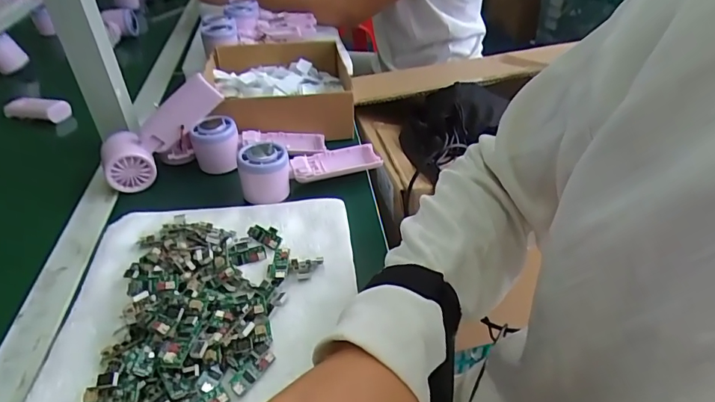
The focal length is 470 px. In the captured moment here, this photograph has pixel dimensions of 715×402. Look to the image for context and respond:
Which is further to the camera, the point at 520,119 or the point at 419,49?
the point at 419,49

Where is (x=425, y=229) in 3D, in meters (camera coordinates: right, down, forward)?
(0.050, 0.021, 0.342)

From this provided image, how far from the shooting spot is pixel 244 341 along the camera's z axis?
13.74 inches

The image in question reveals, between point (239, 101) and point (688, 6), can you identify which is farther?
point (239, 101)

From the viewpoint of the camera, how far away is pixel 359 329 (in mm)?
275

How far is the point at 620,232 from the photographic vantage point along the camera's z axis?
0.232 meters

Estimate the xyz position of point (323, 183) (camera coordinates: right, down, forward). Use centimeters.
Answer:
(-4.0, -2.1, 54.9)

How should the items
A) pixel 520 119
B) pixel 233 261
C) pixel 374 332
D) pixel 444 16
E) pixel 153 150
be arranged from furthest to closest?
pixel 444 16
pixel 153 150
pixel 233 261
pixel 520 119
pixel 374 332

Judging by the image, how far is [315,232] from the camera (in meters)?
0.478

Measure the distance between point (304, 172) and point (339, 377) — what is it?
32.2 cm

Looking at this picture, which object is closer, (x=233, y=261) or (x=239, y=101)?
(x=233, y=261)

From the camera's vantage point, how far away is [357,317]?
28.5 cm

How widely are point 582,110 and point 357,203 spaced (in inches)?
13.18

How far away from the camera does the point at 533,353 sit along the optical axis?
31.9 centimetres

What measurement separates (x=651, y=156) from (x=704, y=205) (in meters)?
0.032

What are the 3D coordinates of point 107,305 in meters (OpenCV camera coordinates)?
(-0.219, 0.092, 0.410)

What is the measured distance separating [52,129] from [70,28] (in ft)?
0.806

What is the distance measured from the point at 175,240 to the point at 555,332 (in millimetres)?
348

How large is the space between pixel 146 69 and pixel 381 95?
1.726 feet

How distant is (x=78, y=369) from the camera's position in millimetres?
356

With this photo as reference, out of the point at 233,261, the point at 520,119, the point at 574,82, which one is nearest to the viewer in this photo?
the point at 574,82

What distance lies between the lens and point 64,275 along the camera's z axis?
44.9 centimetres

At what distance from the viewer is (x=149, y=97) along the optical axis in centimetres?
101.8
